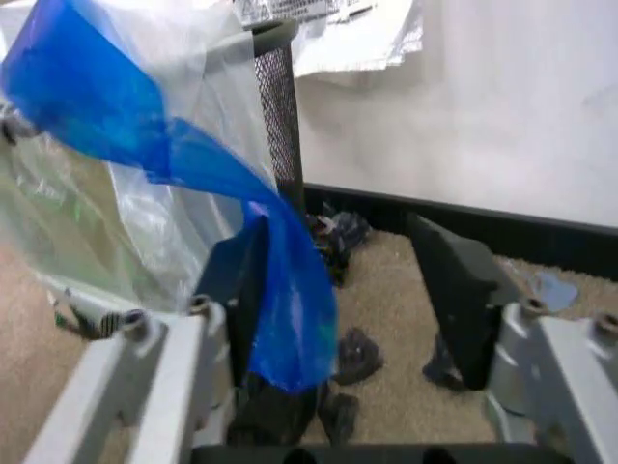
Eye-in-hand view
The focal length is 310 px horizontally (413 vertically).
Relative to the camera, the spot at column 429, row 327 sits at a depth of 37.0 cm.
Relative to the camera, the spot at column 510, row 93 sits at a depth of 35.1 cm.
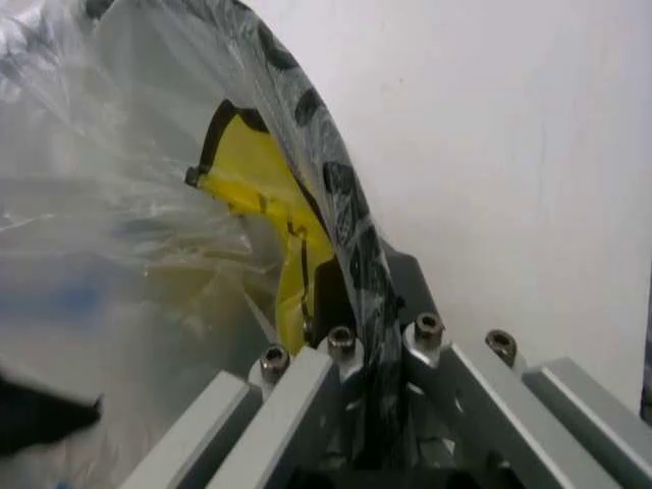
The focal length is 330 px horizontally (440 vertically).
Relative to the camera, the spot at column 481, row 25 sits at a depth of 34.8 cm.
Relative to the camera, the spot at column 550, row 221 sits at a depth of 38.3 cm.
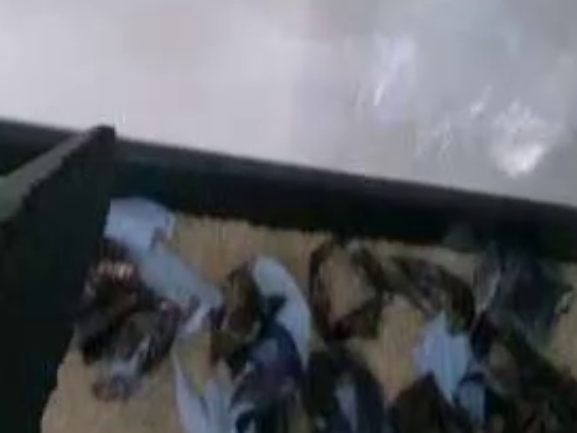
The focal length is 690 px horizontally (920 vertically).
Relative to the camera, the spot at column 421, row 272 sits at a depth of 50.9 cm.
Relative to the camera, the spot at column 457, row 408 sits at a depth of 46.8 cm.
